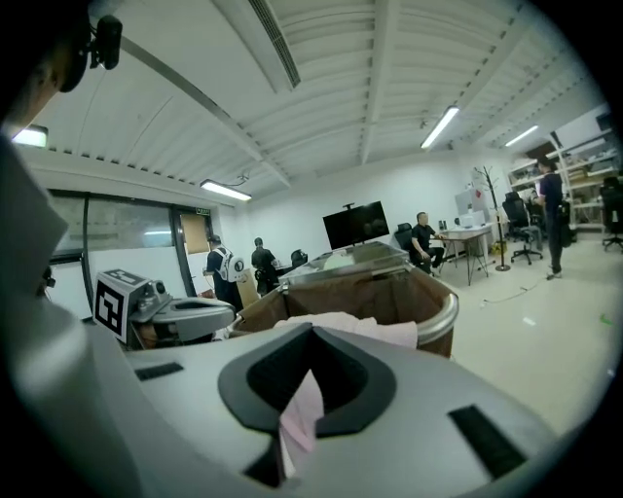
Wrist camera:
<question>Say whether the cart at x=389, y=297 sits closer to the lens than the surface at x=248, y=246 does. Yes or no?</question>
<answer>yes</answer>
<question>Say whether the surface at x=189, y=187 sits closer to the lens than the surface at x=280, y=314 does. Yes or no?</question>
<answer>no</answer>
<question>Say whether the surface at x=368, y=218 sits closer to the lens than the surface at x=325, y=245 does. Yes or no?</question>
<answer>yes</answer>
<question>Say whether the surface at x=391, y=145 sits closer to the lens than the surface at x=219, y=138 does. Yes or no?</question>
<answer>no</answer>
<question>Estimate the true distance between the cart at x=389, y=297 and the surface at x=219, y=138.</question>
<answer>251 centimeters</answer>
<question>Checking: how far is the surface at x=248, y=246 from the surface at x=280, y=314?</question>
<answer>354 centimeters</answer>
